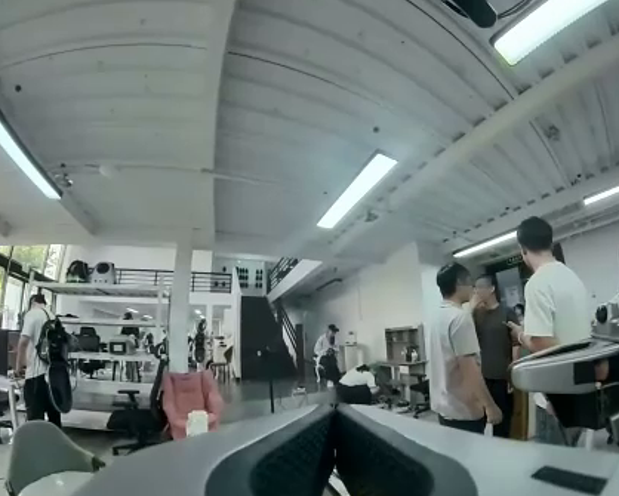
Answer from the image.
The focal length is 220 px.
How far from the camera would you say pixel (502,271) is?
In this image, the depth of pixel (502,271) is roughly 155.2 in.
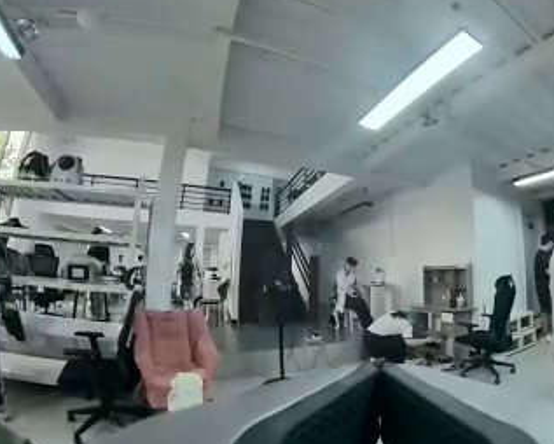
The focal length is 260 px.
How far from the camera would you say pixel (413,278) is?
In this image, the depth of pixel (413,278) is roughly 147.4 in.
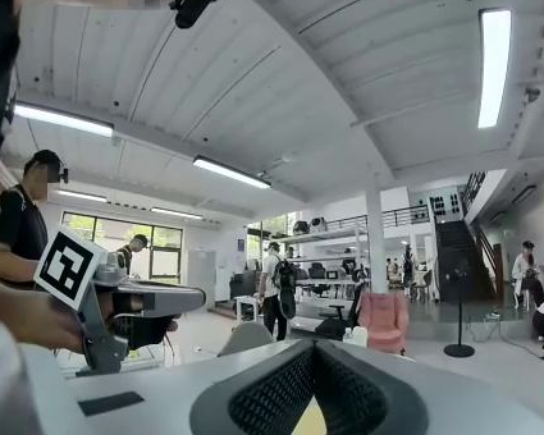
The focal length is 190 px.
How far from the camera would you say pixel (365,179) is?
In this image, the depth of pixel (365,179) is roughly 127.5 in.
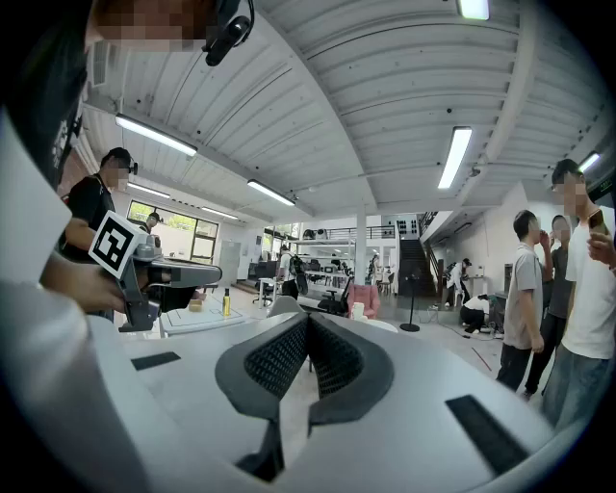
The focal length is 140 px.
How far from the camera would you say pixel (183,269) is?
In this image, the depth of pixel (183,269) is roughly 6.4 in.
